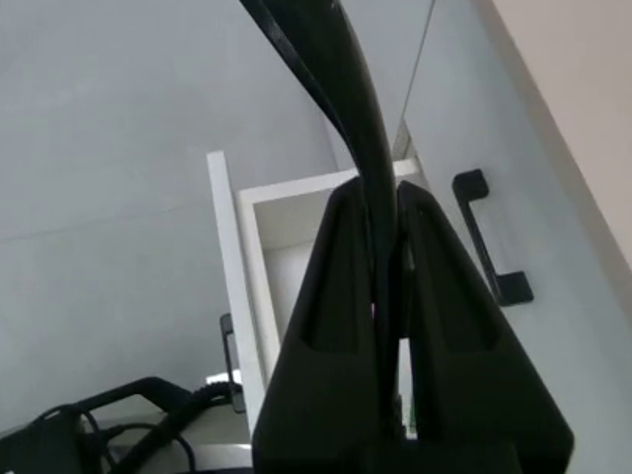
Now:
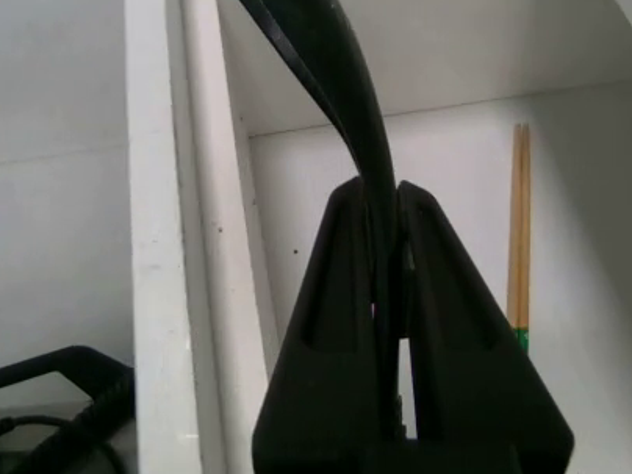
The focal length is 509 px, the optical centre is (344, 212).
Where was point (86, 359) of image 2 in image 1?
[159, 384]
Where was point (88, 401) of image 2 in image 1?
[162, 412]
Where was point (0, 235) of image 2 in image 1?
[64, 286]
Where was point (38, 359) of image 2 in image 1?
[125, 386]
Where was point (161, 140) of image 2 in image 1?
[242, 304]
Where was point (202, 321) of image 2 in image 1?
[263, 382]
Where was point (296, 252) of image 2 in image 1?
hidden
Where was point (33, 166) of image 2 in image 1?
[84, 230]
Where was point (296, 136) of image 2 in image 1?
[293, 248]
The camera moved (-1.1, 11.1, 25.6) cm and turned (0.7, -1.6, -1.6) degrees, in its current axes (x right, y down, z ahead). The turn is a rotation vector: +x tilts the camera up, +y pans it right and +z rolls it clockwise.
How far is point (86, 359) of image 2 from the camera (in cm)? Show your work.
Match in image 1: (159, 384)
Lens distortion: small
With the camera's turn undone = (159, 384) rotated by (-0.7, 1.6, 1.6) degrees = (169, 384)
Shift in x = 169 − 86 = 83 px
Pixels from centre = 169 − 344 = -175 px
Depth = (focal length × move right − pixels from centre × move ahead) ÷ shift = (509 × (-1.1) − (-175) × 25.6) ÷ 83 = (-559.9 − (-4480)) ÷ 83 = 3920.1 ÷ 83 = 47.2 cm
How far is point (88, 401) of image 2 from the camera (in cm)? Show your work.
Match in image 1: (162, 412)
Lens distortion: small
With the camera's turn undone = (162, 412) rotated by (-0.7, 1.6, 1.6) degrees = (171, 412)
Shift in x = 171 − 88 = 83 px
Pixels from centre = 171 − 344 = -173 px
Depth = (focal length × move right − pixels from centre × move ahead) ÷ shift = (509 × (-1.1) − (-173) × 25.6) ÷ 83 = (-559.9 − (-4428.8)) ÷ 83 = 3868.9 ÷ 83 = 46.6 cm
